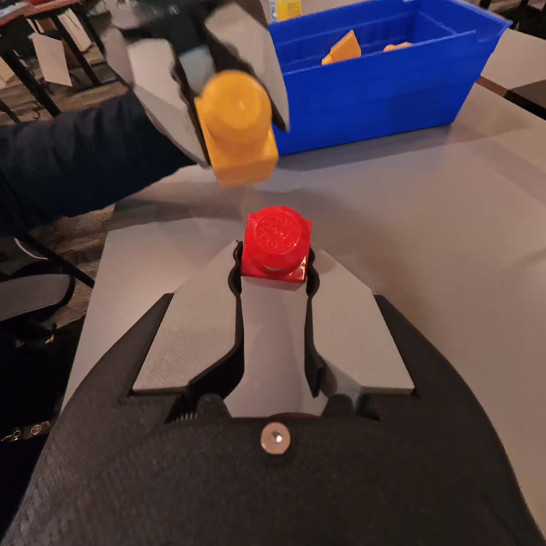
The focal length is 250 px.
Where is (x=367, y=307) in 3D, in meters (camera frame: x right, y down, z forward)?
(0.033, 0.012, 0.088)

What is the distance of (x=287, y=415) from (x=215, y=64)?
0.252m

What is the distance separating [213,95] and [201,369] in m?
0.094

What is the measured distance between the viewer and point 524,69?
15.07 inches

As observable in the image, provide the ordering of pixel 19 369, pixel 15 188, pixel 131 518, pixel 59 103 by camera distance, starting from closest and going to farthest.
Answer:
1. pixel 131 518
2. pixel 15 188
3. pixel 19 369
4. pixel 59 103

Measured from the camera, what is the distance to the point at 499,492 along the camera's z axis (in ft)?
0.153

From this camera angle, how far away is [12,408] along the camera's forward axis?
0.963ft

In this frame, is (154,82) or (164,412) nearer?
(164,412)

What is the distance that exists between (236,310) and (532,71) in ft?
1.973

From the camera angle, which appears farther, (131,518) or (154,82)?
(154,82)

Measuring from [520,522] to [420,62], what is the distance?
14.59 inches

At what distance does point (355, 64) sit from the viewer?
261mm

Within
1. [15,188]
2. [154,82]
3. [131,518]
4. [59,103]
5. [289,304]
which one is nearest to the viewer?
[131,518]

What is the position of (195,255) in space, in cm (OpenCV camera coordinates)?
(-8.6, -1.9, 27.9)

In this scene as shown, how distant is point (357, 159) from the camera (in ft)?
1.071

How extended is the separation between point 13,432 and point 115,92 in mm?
3785

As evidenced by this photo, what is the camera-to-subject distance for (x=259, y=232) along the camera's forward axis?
0.321ft

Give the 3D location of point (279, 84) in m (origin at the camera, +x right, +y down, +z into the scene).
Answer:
(0.003, -0.092, 0.119)

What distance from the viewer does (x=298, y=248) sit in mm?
99

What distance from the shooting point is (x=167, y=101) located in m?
0.119

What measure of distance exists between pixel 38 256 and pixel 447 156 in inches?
79.47

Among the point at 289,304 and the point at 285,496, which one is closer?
the point at 285,496

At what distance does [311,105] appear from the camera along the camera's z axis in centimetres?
29.7
